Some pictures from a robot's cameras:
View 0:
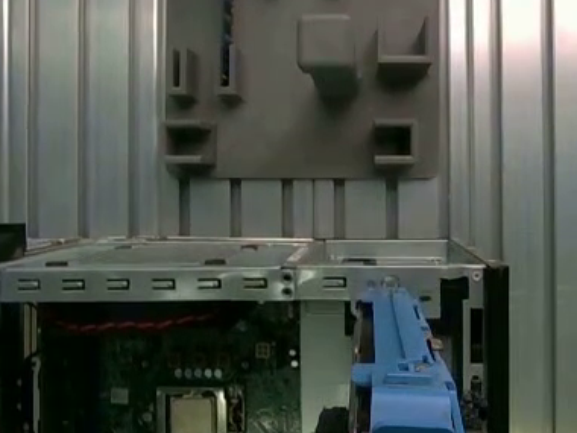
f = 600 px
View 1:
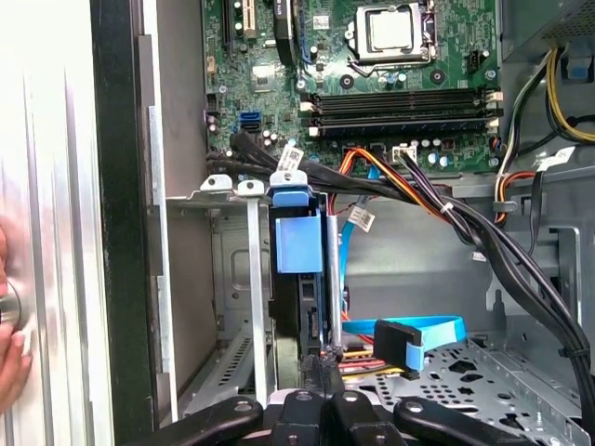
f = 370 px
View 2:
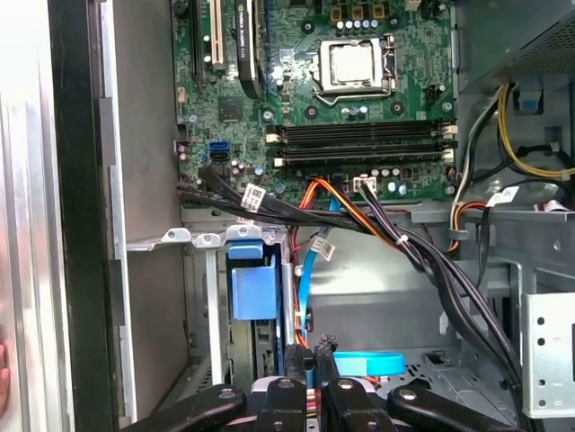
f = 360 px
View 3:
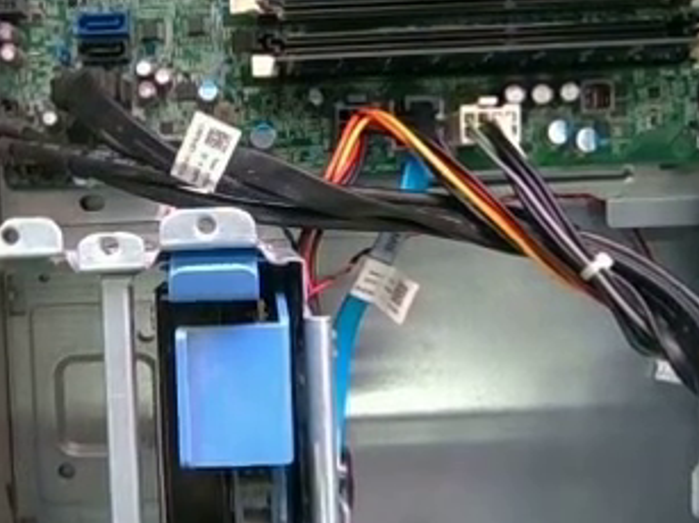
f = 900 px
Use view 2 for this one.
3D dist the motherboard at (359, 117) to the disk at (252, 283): 0.196 m
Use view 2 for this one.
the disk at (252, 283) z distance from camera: 0.177 m
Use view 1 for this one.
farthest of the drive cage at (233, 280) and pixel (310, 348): The drive cage at (233, 280)
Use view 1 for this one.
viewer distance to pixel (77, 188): 0.339 m
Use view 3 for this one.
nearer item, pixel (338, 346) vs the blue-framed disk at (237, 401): The blue-framed disk at (237, 401)
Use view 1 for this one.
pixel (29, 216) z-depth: 0.343 m
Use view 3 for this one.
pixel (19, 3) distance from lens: 0.282 m
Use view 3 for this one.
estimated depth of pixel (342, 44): 0.291 m
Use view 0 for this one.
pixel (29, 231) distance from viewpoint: 0.489 m
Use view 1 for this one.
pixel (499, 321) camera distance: 0.322 m
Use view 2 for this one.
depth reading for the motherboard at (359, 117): 0.309 m
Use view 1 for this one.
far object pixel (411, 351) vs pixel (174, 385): Pixel (174, 385)
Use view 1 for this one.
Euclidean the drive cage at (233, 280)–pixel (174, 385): 0.163 m
